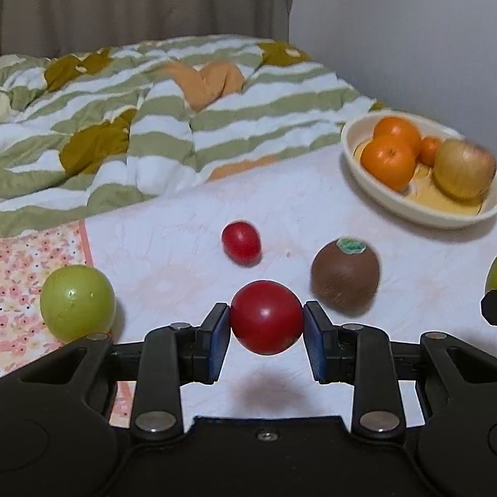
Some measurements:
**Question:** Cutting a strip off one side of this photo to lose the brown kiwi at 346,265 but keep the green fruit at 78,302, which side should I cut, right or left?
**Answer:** right

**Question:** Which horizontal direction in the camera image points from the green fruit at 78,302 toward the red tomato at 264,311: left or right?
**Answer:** right

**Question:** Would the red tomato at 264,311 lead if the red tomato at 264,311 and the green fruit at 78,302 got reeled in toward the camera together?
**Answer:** yes

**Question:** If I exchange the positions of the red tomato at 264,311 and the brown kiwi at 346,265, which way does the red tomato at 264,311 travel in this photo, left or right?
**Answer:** right

